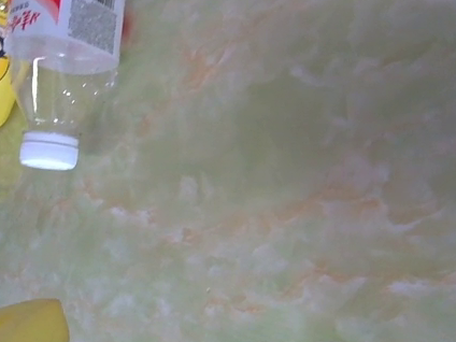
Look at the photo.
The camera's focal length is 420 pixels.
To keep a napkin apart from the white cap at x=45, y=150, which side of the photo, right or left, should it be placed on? right
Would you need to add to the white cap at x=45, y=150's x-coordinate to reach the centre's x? yes
